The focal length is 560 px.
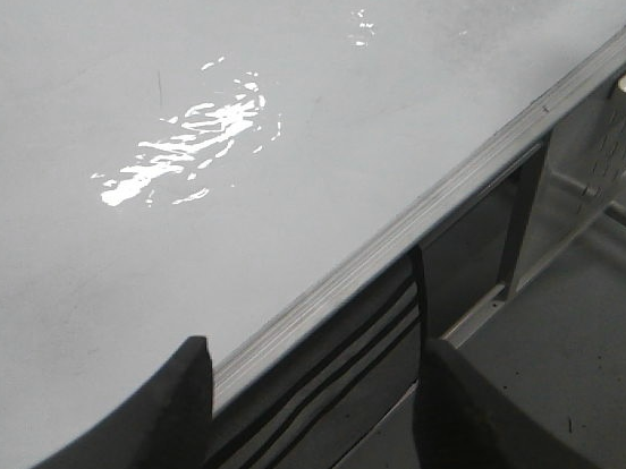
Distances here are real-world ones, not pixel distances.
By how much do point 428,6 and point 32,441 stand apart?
0.29 m

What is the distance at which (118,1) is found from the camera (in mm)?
242

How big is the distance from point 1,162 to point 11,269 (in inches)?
1.75

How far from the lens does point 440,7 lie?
0.31m

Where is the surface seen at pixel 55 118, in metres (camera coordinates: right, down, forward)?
(-0.109, -0.049, 0.237)

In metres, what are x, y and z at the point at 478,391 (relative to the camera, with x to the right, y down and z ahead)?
(0.027, 0.025, 0.092)

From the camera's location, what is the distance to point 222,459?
1.344ft

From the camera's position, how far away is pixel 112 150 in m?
0.25

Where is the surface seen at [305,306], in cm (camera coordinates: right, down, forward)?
(-0.4, 3.8, 29.7)

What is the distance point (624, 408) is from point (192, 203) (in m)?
1.03

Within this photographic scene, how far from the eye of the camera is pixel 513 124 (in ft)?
1.11

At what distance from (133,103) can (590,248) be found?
3.859 ft

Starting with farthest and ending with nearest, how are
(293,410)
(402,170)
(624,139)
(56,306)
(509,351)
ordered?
1. (509,351)
2. (624,139)
3. (293,410)
4. (402,170)
5. (56,306)

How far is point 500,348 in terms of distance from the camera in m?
1.12

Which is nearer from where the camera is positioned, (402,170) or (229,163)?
(229,163)

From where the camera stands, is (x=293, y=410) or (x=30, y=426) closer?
(x=30, y=426)

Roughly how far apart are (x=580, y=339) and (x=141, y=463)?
1.18 m

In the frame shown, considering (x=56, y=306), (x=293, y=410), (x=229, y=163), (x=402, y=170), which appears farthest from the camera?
(x=293, y=410)

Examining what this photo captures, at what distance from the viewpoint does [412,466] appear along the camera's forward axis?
3.377ft

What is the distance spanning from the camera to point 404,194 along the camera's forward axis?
12.39 inches

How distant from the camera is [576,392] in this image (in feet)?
3.46

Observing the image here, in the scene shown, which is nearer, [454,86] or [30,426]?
[30,426]

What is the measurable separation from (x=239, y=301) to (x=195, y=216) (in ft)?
0.16
